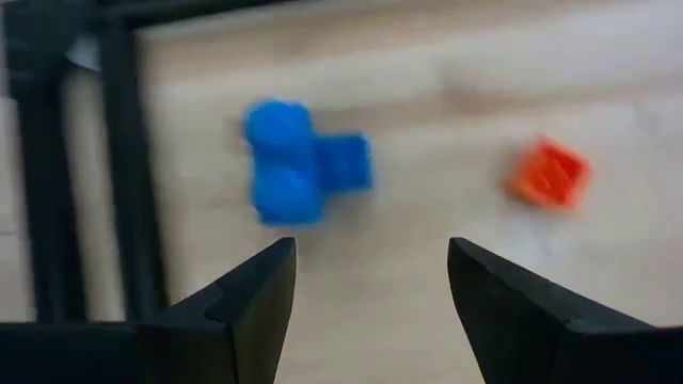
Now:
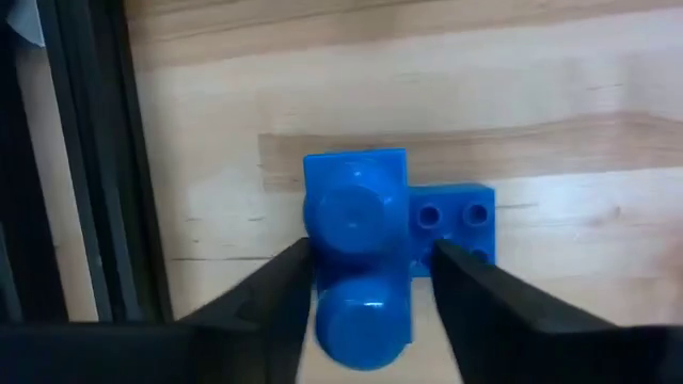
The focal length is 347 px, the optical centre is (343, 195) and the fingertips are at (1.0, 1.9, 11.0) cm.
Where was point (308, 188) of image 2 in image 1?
[248, 119]
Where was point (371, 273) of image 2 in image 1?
[288, 166]
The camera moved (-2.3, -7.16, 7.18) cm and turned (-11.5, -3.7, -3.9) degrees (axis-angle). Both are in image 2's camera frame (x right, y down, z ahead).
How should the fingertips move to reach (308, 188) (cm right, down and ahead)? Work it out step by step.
Same point in image 1: (248, 119)
Lens distortion: small
Corrected for the turn = (248, 119) rotated by (11.5, 3.7, 3.9) degrees = (274, 37)
Parallax in y = 37 - 188 = -151 px
Pixels from centre = 37 - 195 = -158 px
Depth = (focal length · move down - pixels from centre · move ahead) / parallax = (347 · (-7.16) - (-158) · 7.18) / (-151) = (-2484.52 - (-1134.44)) / (-151) = -1350.08 / (-151) = 8.9 cm
Right of the camera = (x - centre x) · depth / focal length = (308 - 343) · 8.9 / 347 = -0.9 cm
Down from the camera = (y - centre y) · depth / focal length = (188 - 195) · 8.9 / 347 = -0.2 cm
From the fingertips = (right, down, depth) - fingertips = (-0.9, -0.2, 8.9) - (1.0, 1.9, 11.0) = (-1.9, -2.1, -2.1) cm
Is that point where the fingertips would close? no
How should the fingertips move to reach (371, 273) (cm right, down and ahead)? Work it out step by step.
Same point in image 1: (288, 166)
Lens distortion: small
Corrected for the turn = (288, 166) rotated by (11.5, 3.7, 3.9) degrees = (314, 91)
Parallax in y = 91 - 273 = -182 px
Pixels from centre = 91 - 195 = -104 px
Depth = (focal length · move down - pixels from centre · move ahead) / parallax = (347 · (-7.16) - (-104) · 7.18) / (-182) = (-2484.52 - (-746.72)) / (-182) = -1737.8 / (-182) = 9.5 cm
Right of the camera = (x - centre x) · depth / focal length = (371 - 343) · 9.5 / 347 = 0.8 cm
Down from the camera = (y - centre y) · depth / focal length = (273 - 195) · 9.5 / 347 = 2.1 cm
From the fingertips = (right, down, depth) - fingertips = (0.8, 2.1, 9.5) - (1.0, 1.9, 11.0) = (-0.2, 0.2, -1.5) cm
Is that point where the fingertips would close? yes
